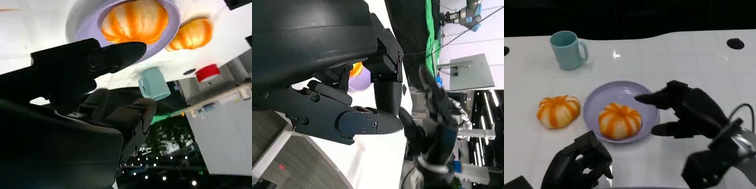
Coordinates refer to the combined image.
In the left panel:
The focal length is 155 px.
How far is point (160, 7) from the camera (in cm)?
21.6
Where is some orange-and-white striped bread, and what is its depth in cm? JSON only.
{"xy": [135, 21], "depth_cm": 21.3}
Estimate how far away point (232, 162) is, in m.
2.182
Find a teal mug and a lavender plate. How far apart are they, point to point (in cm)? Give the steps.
Teal mug: at (154, 83), depth ~ 48.5 cm
Lavender plate: at (85, 27), depth ~ 22.9 cm
Offset across the image ~ 16.1 cm
Depth offset = 48.5 - 22.9 = 25.6 cm
Total distance = sqrt(offset across the image**2 + depth offset**2) = sqrt(16.1**2 + 25.6**2) = 30.2 cm
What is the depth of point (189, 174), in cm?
427.5
